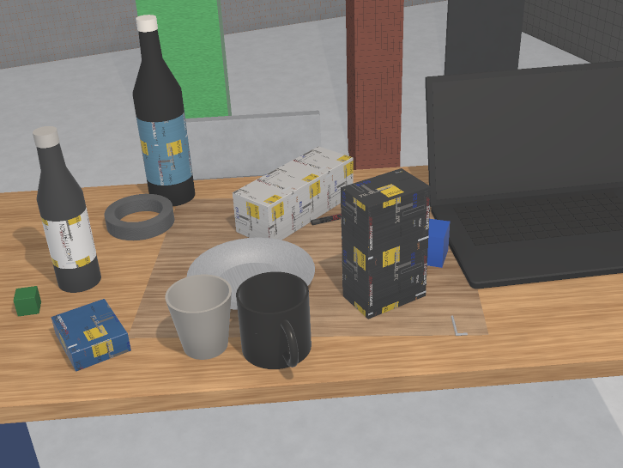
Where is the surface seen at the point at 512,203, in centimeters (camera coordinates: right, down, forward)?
(31.7, -4.7, 123.7)

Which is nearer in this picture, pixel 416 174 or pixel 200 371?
pixel 200 371

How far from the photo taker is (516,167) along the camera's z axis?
4.072ft

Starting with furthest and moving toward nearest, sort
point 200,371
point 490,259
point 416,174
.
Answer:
point 416,174 → point 490,259 → point 200,371

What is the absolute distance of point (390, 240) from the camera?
97.5 centimetres

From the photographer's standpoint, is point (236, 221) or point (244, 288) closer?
point (244, 288)

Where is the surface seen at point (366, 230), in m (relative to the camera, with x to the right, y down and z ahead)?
(0.067, -0.004, 0.950)

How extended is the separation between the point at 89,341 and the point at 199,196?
42.4 centimetres

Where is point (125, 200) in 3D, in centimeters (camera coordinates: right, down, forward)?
(-29.9, -5.4, 127.0)

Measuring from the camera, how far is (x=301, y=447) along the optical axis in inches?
71.51

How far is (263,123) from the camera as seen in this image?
2892 mm

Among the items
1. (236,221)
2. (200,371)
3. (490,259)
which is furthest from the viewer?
(236,221)

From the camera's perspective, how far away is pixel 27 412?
3.004 ft

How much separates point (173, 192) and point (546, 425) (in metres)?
1.090

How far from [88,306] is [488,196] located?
2.079 feet

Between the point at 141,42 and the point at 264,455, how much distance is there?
1.018 m

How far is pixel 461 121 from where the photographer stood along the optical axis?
1.213 meters

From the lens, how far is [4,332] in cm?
102.5

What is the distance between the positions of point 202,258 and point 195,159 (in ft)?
6.160

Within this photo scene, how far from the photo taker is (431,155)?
4.009ft

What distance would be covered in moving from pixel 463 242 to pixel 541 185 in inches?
7.92

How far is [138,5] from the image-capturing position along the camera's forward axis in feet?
8.938
